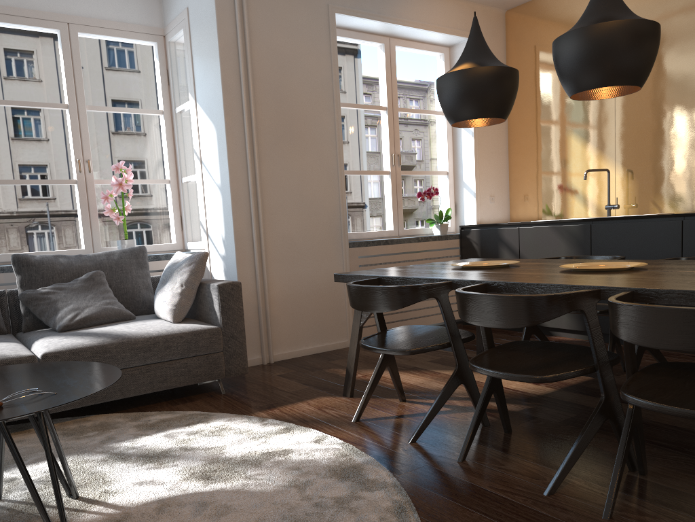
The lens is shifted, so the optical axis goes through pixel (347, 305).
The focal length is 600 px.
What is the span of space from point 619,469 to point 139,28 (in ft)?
14.5

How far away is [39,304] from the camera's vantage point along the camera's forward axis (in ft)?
11.5

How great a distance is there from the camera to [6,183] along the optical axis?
4.11 metres

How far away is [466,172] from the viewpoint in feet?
17.9

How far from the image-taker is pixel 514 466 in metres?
2.24

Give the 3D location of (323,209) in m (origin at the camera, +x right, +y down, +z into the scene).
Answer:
(-0.18, -0.72, 4.48)

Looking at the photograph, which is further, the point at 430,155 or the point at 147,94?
the point at 430,155

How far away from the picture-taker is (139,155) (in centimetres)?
5091

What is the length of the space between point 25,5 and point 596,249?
429 cm

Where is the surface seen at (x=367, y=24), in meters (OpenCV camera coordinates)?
(0.16, -2.20, 4.71)

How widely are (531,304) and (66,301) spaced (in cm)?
275

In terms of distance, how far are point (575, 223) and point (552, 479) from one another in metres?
2.81

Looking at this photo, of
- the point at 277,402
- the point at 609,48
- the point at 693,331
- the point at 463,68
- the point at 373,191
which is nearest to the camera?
the point at 693,331

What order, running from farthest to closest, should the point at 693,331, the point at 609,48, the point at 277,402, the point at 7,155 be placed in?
the point at 7,155 → the point at 277,402 → the point at 609,48 → the point at 693,331

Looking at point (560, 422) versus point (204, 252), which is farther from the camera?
point (204, 252)

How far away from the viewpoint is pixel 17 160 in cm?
5049

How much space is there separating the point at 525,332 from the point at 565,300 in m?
1.73

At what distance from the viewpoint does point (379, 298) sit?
8.31 ft

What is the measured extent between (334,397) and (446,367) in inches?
35.6

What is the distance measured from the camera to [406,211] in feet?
194

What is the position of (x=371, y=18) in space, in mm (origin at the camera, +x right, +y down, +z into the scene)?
(184, -2201, 4590)

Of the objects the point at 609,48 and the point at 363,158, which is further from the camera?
the point at 363,158

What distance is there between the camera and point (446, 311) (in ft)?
8.39
